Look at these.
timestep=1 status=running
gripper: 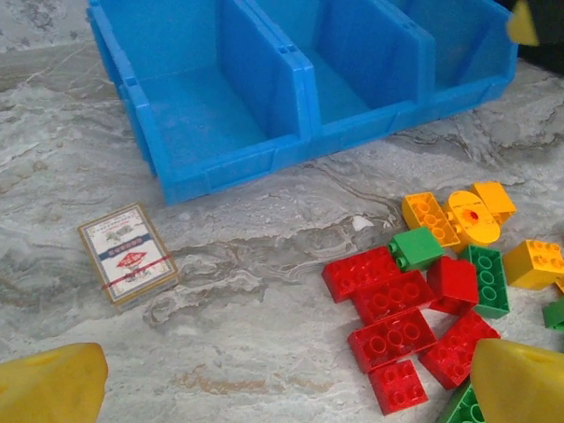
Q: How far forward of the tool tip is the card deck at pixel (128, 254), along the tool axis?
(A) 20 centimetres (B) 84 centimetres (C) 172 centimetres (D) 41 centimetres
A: A
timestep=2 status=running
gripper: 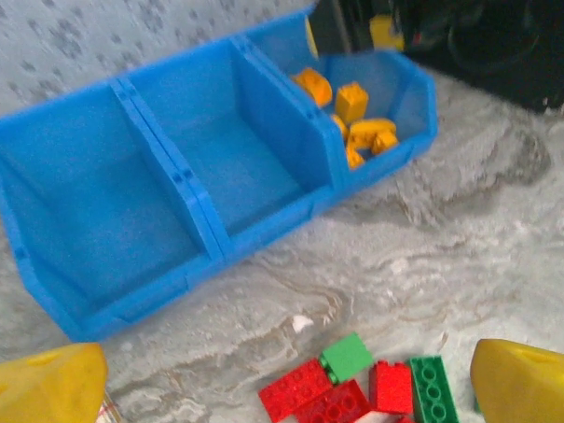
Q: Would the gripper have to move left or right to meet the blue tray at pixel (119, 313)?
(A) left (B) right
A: A
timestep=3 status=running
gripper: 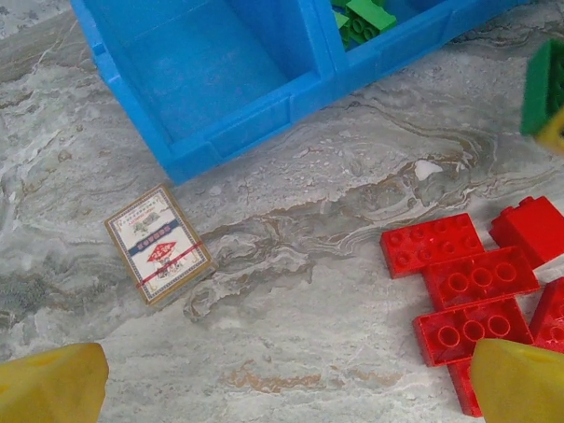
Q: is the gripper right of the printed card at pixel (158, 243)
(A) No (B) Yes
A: B
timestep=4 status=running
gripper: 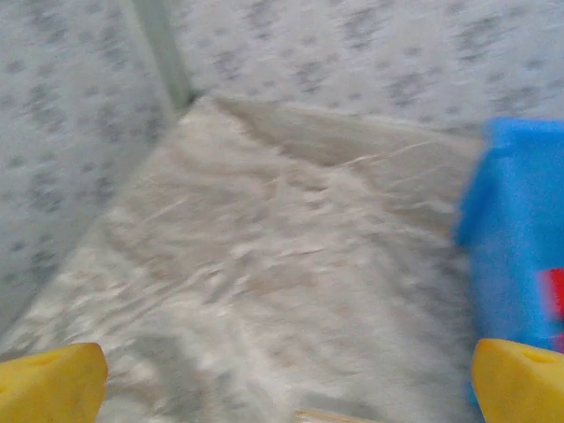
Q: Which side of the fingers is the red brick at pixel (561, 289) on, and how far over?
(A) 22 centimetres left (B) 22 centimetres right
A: B
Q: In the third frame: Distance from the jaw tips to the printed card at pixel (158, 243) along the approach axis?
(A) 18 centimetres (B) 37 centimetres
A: A
